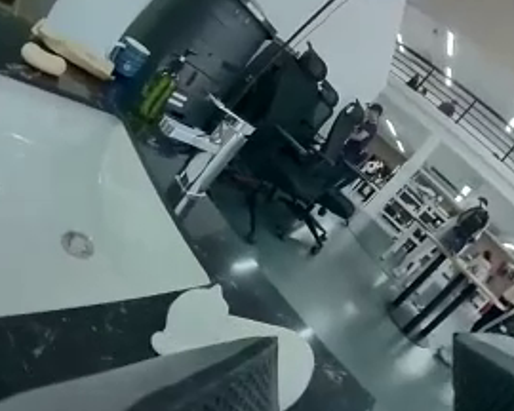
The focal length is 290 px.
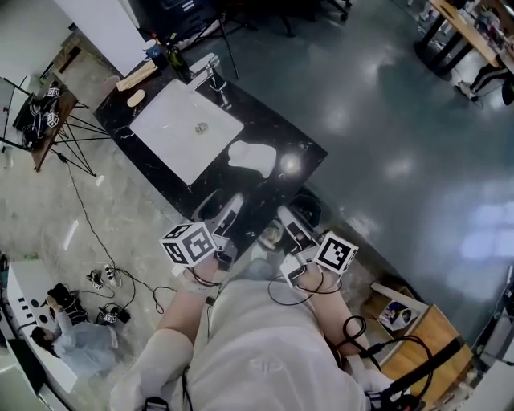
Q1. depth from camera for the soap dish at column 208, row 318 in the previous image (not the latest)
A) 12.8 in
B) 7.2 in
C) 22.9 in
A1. A

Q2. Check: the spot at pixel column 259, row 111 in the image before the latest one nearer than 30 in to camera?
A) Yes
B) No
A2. B

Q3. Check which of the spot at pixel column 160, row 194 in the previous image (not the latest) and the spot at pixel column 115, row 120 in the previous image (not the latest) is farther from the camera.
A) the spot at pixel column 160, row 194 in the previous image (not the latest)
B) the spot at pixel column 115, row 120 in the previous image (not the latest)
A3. B

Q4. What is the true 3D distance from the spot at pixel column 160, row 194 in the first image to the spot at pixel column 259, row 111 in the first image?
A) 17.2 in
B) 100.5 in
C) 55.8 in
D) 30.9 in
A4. C

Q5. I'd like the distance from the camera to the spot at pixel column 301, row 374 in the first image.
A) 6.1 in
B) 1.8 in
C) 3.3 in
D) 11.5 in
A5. D

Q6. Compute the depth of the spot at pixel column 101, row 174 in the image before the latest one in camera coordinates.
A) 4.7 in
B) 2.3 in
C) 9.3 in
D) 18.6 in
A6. D

